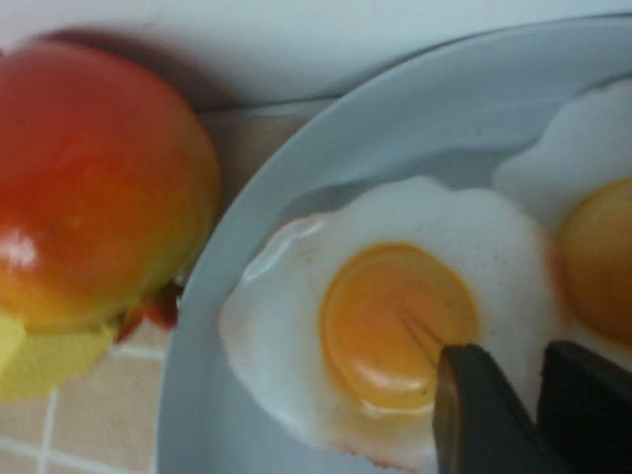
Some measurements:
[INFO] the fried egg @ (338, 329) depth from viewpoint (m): 0.151
